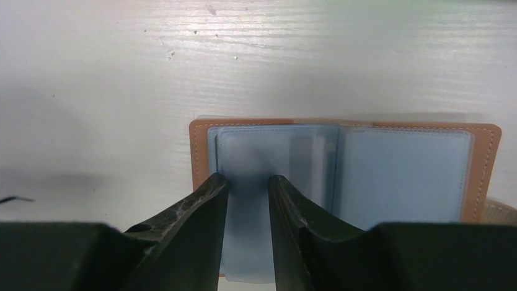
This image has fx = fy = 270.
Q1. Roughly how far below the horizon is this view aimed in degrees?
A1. 75 deg.

